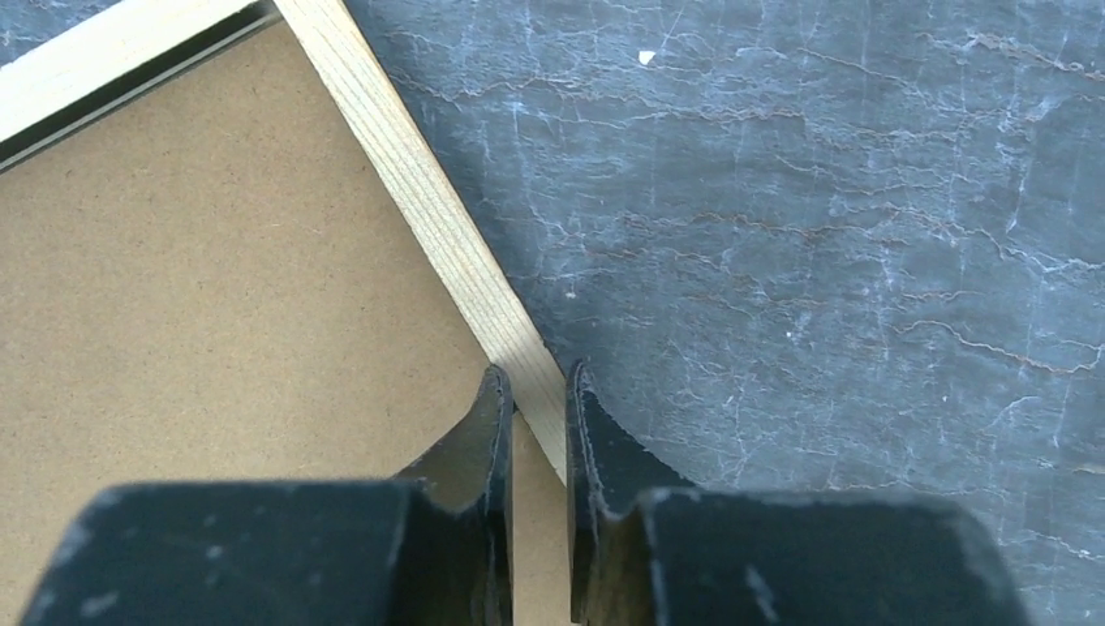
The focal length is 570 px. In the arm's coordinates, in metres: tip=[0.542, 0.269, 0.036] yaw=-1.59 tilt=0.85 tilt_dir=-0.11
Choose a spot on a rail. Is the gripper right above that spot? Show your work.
Rail: at (421, 196)
Going straight down, the gripper lands at: (543, 377)
Gap right in the image ≈ -0.032 m
Gap up in the image ≈ 0.046 m
Image right, in the arm's axes = (cos(yaw), sin(yaw)) = (cos(-1.59), sin(-1.59)) = (-0.019, -1.000)
Image up, in the arm's axes = (-sin(yaw), cos(yaw)) = (1.000, -0.019)
Move = gap right * image right + gap up * image up = -0.032 * (-0.019, -1.000) + 0.046 * (1.000, -0.019) = (0.047, 0.031) m
Target = tip + move = (0.542, 0.269) + (0.047, 0.031) = (0.589, 0.300) m
Distance to move = sqrt(0.047^2 + 0.031^2) = 0.056 m
Lined up (within 0.02 m)? 0.056 >= 0.02, so no
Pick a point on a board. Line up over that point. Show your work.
Board: at (223, 288)
Going straight down, the gripper lands at: (543, 377)
Gap right in the image ≈ -0.086 m
Gap up in the image ≈ 0.023 m
Image right, in the arm's axes = (cos(yaw), sin(yaw)) = (cos(-1.59), sin(-1.59)) = (-0.019, -1.000)
Image up, in the arm's axes = (-sin(yaw), cos(yaw)) = (1.000, -0.019)
Move = gap right * image right + gap up * image up = -0.086 * (-0.019, -1.000) + 0.023 * (1.000, -0.019) = (0.025, 0.086) m
Target = tip + move = (0.542, 0.269) + (0.025, 0.086) = (0.567, 0.355) m
Distance to move = sqrt(0.025^2 + 0.086^2) = 0.090 m
Lined up before moving (within 0.02 m)? 0.090 >= 0.02, so no
